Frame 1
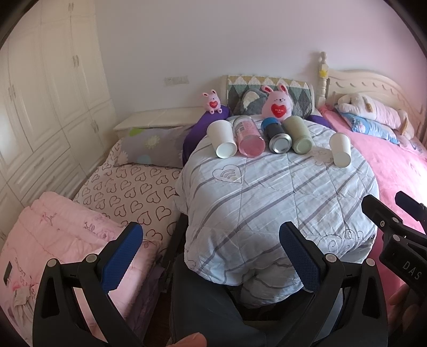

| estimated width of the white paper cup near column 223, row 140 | 2 in |
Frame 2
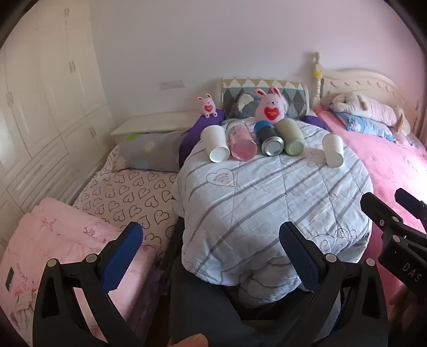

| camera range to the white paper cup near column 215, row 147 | 15 in |
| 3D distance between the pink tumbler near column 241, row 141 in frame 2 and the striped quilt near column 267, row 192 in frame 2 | 5 in |
